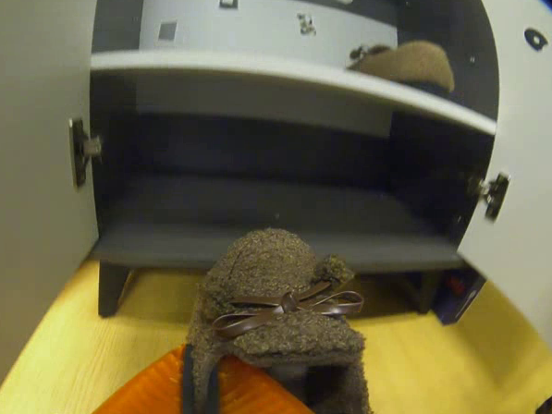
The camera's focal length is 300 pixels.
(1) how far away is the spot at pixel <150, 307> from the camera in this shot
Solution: Roughly 32.0 centimetres.
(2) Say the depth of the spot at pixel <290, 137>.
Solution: Roughly 48.9 centimetres.
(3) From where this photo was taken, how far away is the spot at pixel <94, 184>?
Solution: Roughly 23.3 centimetres.
